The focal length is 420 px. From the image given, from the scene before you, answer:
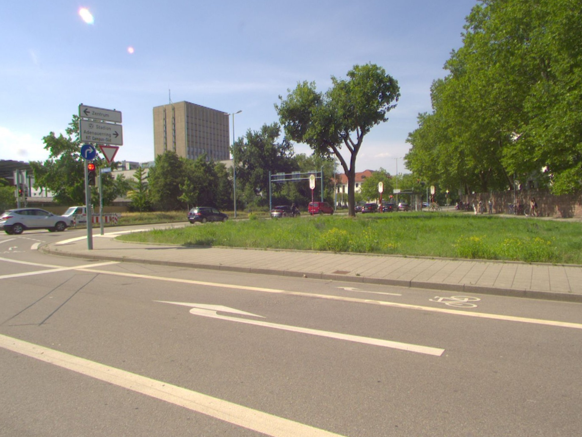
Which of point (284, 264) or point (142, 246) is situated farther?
point (142, 246)

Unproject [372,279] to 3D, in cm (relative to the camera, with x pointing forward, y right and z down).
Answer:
(887, 173, 125)

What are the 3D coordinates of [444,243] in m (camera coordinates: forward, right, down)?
(13.37, 4.86, 0.76)

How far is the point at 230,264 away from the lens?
1113 cm

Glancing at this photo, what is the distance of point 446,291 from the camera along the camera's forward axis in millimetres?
8029

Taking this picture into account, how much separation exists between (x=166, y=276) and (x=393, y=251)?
20.4 ft

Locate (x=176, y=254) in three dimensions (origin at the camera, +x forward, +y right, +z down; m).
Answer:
(13.55, -3.77, 1.12)

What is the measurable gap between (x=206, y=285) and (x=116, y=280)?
2380 millimetres

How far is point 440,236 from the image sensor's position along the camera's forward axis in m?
15.8

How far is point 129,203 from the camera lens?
75741mm

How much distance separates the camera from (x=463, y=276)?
8.96 meters

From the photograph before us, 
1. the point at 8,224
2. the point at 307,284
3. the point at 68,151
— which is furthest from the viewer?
the point at 68,151

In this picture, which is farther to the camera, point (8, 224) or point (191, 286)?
point (8, 224)

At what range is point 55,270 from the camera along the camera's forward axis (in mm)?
11043

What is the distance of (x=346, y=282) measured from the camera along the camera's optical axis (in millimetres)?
9089

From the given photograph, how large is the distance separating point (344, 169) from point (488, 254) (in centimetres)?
2010

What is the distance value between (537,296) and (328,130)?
2205 centimetres

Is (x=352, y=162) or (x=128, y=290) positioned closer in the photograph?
(x=128, y=290)

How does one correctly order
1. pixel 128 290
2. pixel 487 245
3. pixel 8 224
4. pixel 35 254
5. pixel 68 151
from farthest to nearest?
1. pixel 68 151
2. pixel 8 224
3. pixel 35 254
4. pixel 487 245
5. pixel 128 290

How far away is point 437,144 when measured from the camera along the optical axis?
48.5 meters

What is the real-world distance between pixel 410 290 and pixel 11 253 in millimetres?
15051

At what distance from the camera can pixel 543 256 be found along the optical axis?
9.98 metres

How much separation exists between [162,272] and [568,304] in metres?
8.67
